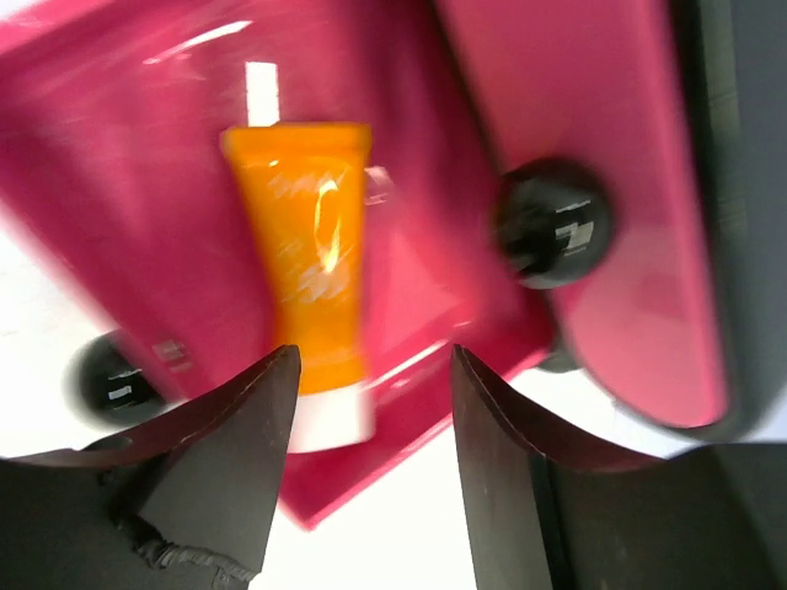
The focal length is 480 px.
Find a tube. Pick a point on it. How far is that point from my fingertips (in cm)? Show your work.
Where the fingertips would meet: pixel (373, 356), depth ≈ 14.9 cm
Tube: pixel (299, 172), depth ≈ 14.9 cm
Forward = object depth − fingertip depth = 14.9 − 14.9 = 0.0 cm
Right of the fingertips ≈ -2.3 cm
Down from the fingertips ≈ -5.7 cm
Total distance = √(forward² + right² + down²) = √(0.0² + (-2.3)² + (-5.7)²) = 6.1 cm
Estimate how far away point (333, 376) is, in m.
0.173
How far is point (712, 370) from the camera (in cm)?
13.5
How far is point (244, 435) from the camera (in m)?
0.097
